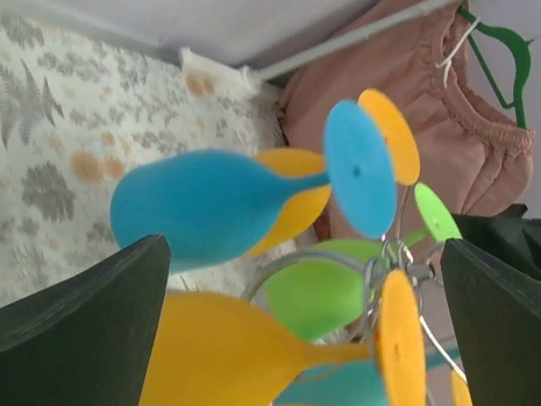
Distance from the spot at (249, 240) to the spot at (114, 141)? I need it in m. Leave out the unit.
0.360
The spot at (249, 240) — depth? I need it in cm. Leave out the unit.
32.2
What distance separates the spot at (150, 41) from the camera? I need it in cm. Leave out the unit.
75.0
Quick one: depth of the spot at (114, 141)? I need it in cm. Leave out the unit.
62.1
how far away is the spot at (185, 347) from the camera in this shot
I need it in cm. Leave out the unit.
26.5
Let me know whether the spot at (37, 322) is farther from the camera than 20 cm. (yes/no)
No
